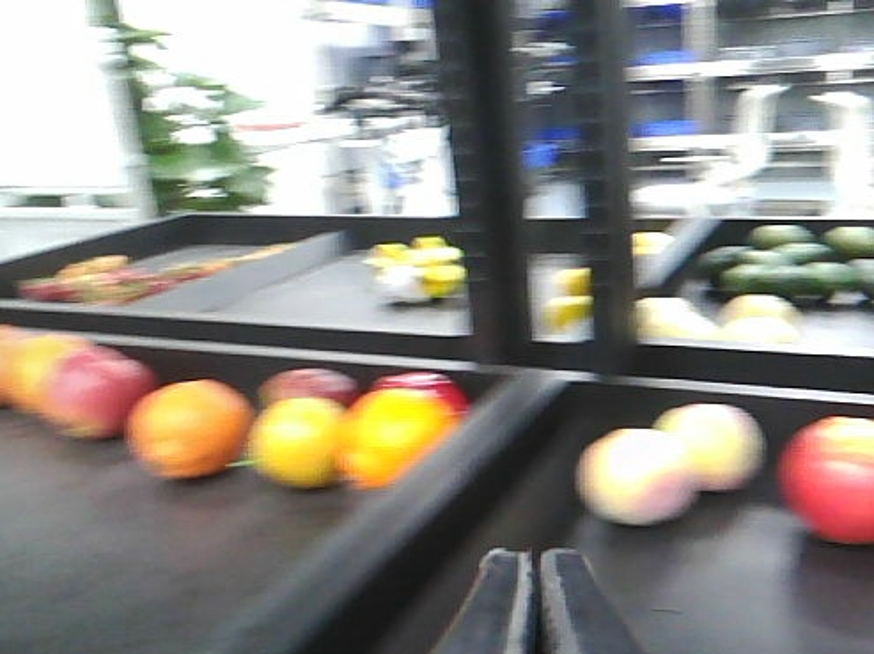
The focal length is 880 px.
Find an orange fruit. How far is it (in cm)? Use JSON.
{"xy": [188, 426], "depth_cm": 80.7}
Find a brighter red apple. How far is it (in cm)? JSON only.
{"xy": [98, 381], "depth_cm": 91.6}
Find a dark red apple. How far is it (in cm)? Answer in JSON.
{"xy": [314, 381], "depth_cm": 88.6}
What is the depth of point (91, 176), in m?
1.896
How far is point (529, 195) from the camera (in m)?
0.885
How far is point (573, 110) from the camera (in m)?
0.785
